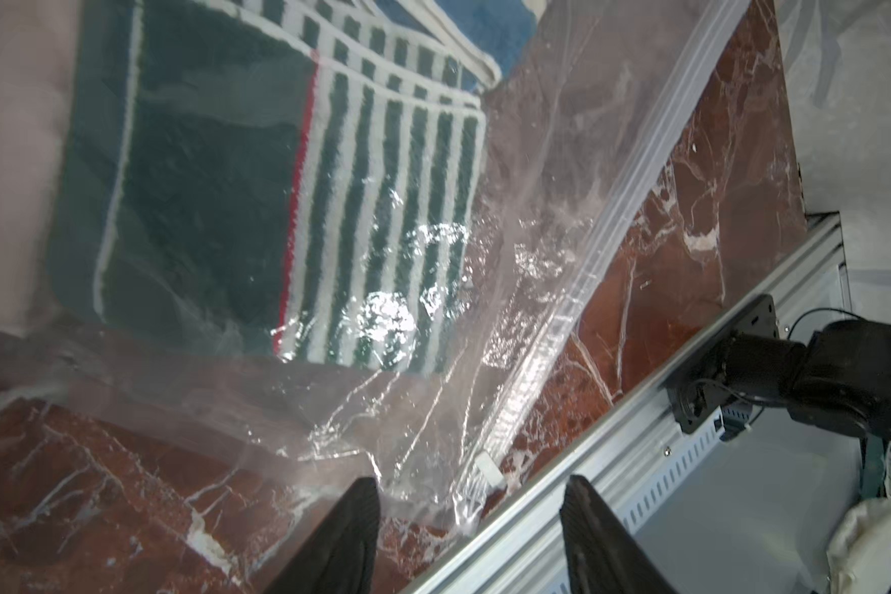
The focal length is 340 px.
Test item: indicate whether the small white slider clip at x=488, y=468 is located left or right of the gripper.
Right.
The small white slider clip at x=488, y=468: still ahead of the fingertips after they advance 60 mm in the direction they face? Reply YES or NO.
YES.
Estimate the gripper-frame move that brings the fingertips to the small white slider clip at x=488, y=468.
Right: 15 mm / down: 154 mm / forward: 129 mm.
